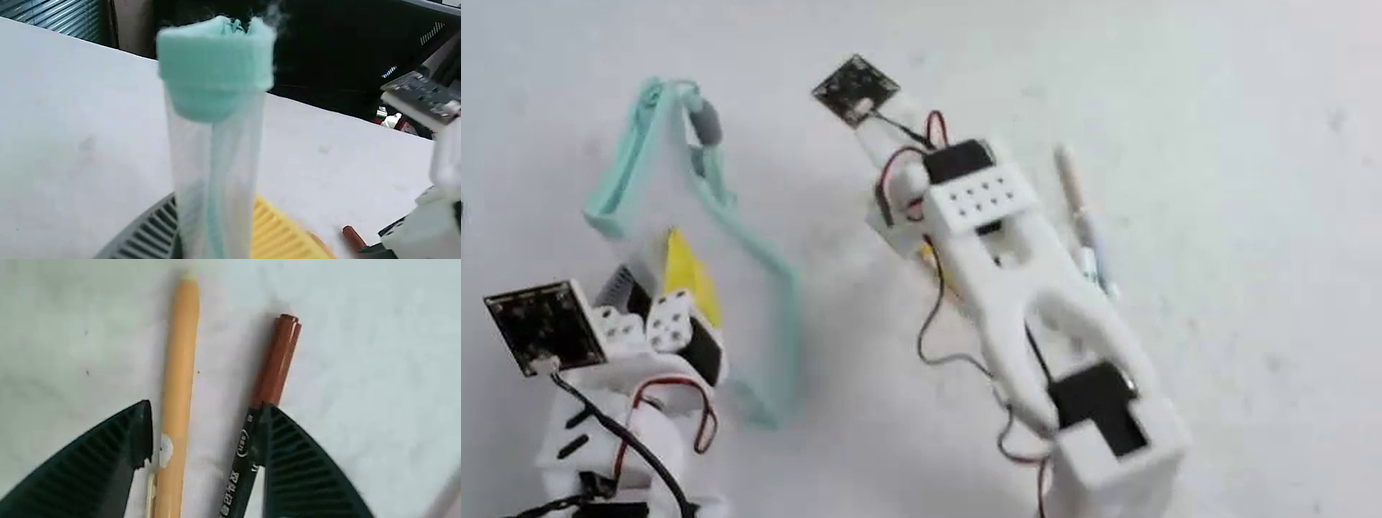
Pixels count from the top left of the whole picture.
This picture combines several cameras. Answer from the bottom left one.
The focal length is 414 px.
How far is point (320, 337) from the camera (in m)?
0.176
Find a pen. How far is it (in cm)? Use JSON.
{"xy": [174, 393], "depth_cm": 16.8}
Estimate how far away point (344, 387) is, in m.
0.178
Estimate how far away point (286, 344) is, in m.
0.169
